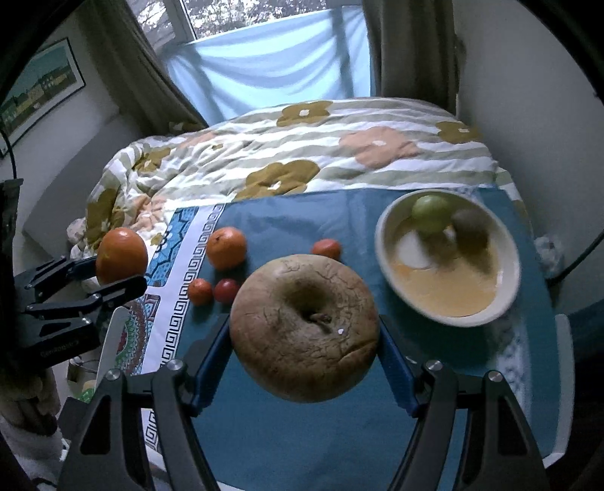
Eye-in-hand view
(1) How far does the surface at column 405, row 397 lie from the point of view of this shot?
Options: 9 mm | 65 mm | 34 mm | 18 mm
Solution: 65 mm
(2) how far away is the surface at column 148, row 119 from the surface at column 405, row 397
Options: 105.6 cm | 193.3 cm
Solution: 193.3 cm
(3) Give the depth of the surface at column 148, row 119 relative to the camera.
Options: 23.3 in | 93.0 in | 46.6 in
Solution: 46.6 in
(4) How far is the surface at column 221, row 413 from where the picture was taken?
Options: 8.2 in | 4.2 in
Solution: 8.2 in
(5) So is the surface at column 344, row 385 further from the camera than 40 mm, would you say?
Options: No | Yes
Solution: Yes
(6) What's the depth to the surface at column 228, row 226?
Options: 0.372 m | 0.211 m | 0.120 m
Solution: 0.372 m
